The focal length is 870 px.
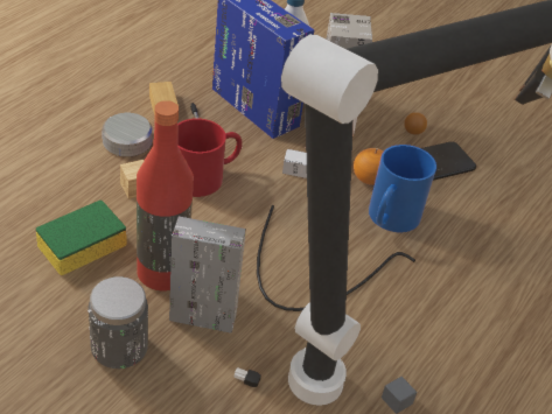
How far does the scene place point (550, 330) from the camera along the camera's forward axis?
126.8 centimetres

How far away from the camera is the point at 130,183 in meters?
1.350

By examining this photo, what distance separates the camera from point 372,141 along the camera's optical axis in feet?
5.054

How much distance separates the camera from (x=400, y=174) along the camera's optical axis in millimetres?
1403

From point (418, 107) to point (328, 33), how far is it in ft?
0.859

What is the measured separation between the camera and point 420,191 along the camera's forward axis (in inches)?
52.26

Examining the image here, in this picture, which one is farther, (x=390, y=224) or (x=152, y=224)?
(x=390, y=224)

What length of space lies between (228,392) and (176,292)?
14.8 centimetres

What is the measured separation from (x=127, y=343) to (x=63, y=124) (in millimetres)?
538

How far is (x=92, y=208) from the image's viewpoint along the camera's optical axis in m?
1.291

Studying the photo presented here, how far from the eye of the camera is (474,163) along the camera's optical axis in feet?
4.955

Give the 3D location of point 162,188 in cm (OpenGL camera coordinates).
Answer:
(-14.6, 2.4, -111.0)

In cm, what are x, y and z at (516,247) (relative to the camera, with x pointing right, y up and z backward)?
(37.0, -6.3, -138.3)

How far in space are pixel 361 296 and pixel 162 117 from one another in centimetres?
41.8

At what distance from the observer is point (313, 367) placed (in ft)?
3.621

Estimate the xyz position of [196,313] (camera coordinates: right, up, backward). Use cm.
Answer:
(-10.8, -14.5, -118.2)

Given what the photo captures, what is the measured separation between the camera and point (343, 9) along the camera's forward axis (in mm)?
1859

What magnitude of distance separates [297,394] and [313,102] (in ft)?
1.726

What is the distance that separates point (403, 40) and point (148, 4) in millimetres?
1146
